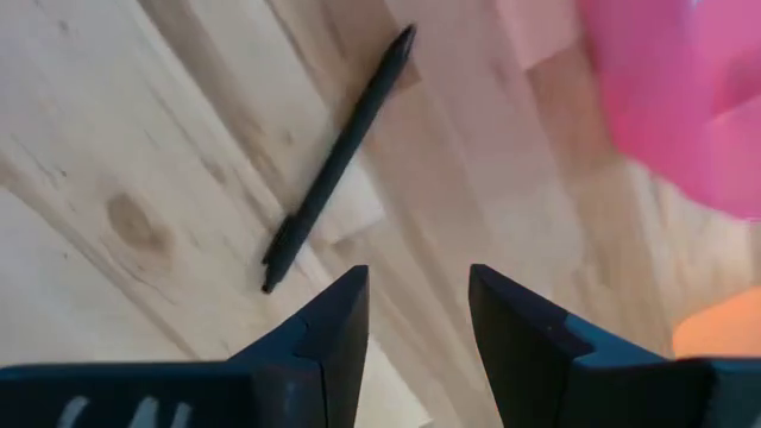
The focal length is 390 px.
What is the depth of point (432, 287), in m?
0.217
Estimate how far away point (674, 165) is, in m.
0.208
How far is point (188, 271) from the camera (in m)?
0.196
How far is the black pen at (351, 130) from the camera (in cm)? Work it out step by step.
True size ~ 14.6 cm
Edge pixels: (262, 286), (412, 25)
Apparent size = sqrt((412 - 262)**2 + (286 - 25)**2) = 301 px
Depth = focal length * true size / apparent size = 390 * 14.6 / 301 = 18.9 cm
